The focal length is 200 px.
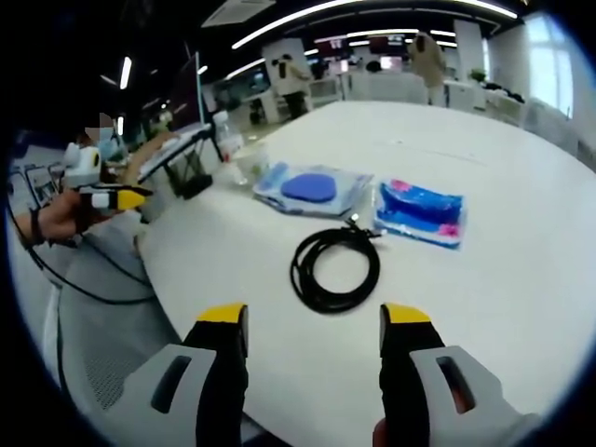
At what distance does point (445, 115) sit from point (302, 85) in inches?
110.12

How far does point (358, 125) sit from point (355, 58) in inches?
127.52

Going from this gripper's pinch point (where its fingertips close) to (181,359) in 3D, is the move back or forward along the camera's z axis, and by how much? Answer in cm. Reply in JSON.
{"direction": "back", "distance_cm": 7.9}

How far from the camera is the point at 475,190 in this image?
10.11 inches

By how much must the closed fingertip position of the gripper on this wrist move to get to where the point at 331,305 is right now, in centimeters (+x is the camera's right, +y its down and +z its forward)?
(1.3, 3.4, 6.0)

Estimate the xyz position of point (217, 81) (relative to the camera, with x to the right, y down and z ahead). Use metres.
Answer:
(-2.189, -3.330, 3.561)

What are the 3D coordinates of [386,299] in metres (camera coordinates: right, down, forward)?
(0.081, 0.084, 0.182)

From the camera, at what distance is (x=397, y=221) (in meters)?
0.25

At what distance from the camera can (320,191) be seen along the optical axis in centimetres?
32.8

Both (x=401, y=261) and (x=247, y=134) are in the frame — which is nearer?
(x=401, y=261)

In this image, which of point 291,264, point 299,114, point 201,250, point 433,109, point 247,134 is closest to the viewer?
point 291,264

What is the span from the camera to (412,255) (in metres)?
0.21

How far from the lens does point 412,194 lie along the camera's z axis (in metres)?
0.27

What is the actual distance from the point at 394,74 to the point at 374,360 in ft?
4.02

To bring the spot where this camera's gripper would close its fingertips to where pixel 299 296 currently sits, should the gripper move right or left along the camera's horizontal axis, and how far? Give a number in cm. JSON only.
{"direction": "left", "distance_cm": 2.1}

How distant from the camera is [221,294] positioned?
22.9 centimetres

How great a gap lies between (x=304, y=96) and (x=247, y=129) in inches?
67.47

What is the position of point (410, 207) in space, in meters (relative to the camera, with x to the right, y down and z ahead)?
(0.140, -0.016, 0.245)

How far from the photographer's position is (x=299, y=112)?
302.5 centimetres

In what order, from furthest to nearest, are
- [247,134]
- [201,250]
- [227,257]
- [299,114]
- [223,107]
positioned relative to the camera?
[223,107] → [247,134] → [299,114] → [201,250] → [227,257]

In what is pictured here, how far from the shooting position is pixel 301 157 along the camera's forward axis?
18.74 inches

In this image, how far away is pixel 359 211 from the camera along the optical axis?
288 millimetres

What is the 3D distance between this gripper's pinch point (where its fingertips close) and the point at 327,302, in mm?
72

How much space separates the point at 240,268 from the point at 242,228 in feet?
0.28

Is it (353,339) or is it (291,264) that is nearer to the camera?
(353,339)

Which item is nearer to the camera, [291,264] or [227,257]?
[291,264]

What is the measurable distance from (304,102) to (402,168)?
119.68 inches
